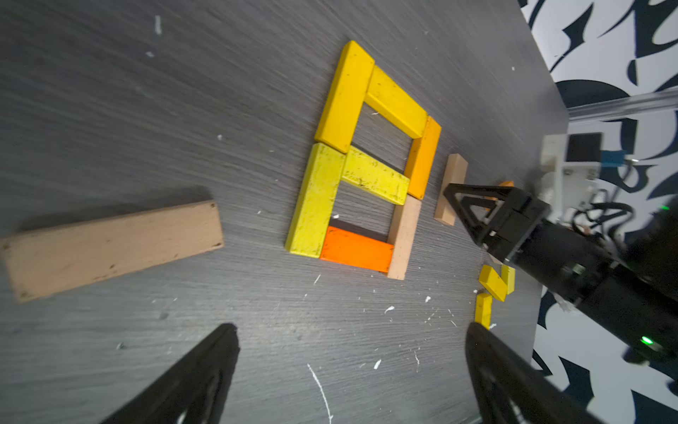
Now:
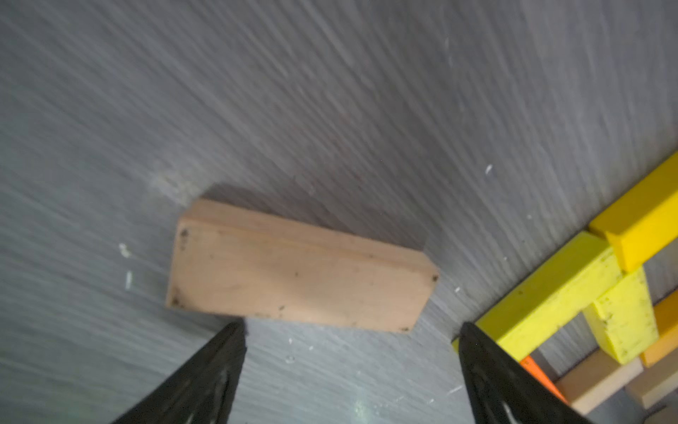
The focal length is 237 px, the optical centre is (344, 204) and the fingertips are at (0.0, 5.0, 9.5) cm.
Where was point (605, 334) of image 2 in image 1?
[372, 191]
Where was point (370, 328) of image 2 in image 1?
[191, 254]
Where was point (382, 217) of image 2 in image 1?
[166, 191]
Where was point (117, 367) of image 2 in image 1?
out of view
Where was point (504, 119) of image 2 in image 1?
[206, 109]
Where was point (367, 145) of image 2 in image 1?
[124, 155]
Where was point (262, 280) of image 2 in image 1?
[84, 254]
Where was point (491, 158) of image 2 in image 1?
[216, 131]
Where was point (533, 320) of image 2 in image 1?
[309, 203]
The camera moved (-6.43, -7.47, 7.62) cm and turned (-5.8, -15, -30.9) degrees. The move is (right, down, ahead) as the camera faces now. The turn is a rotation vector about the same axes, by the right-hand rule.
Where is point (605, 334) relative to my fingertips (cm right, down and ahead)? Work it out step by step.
Match in image 1: (372, 191)
Lens distortion: small
With the camera's turn undone = (372, 191) rotated by (5.8, 15, 30.9) degrees = (446, 201)
Shift in x = 446 - 605 = -159 px
Pixels from centre = 446 - 344 = 102 px
Depth = (focal length * move right - pixels from centre * move ahead) / shift = (237 * (-6.43) - 102 * 7.62) / (-159) = (-1523.91 - 777.24) / (-159) = -2301.15 / (-159) = 14.5 cm
Right of the camera: about 16.0 cm
Down from the camera: about 7.5 cm
From the fingertips = (right, down, depth) - fingertips = (16.0, 7.5, 14.5) - (0.0, 5.0, 9.5) = (16.0, 2.5, 5.0) cm
Between the fingers? no
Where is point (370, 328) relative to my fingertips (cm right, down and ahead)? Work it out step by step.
Match in image 1: (191, 254)
Lens distortion: small
With the camera's turn undone = (191, 254) rotated by (5.8, 15, 30.9) degrees = (268, 166)
Shift in y = 166 - 328 = -162 px
Pixels from centre = 166 - 204 = -38 px
Depth = (focal length * move down - pixels from centre * move ahead) / shift = (237 * (-7.47) - (-38) * 7.62) / (-162) = (-1770.39 - (-289.56)) / (-162) = -1480.83 / (-162) = 9.1 cm
Right of the camera: about 1.0 cm
Down from the camera: about 4.5 cm
From the fingertips = (right, down, depth) - fingertips = (1.0, 4.5, 9.1) - (0.0, 5.0, 9.5) = (1.0, -0.5, -0.4) cm
Between the fingers? yes
